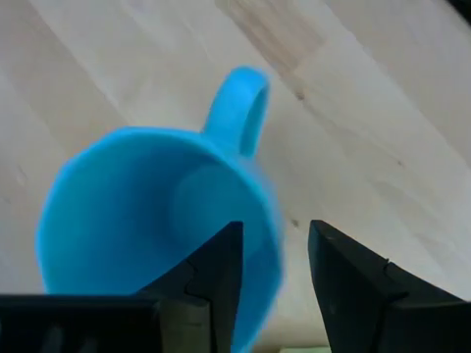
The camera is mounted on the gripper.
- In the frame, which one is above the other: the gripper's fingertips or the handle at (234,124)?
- The handle at (234,124) appears above the gripper's fingertips in the frame.
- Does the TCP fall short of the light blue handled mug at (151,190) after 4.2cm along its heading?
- Yes.
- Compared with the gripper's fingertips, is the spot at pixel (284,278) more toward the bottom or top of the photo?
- The spot at pixel (284,278) is nearer the bottom of the photo than the gripper's fingertips.
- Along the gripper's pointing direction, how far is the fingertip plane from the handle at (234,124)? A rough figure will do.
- Approx. 2cm.
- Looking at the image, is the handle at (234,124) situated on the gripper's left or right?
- Left, as far as I can tell.
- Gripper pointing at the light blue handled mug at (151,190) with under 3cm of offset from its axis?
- No.
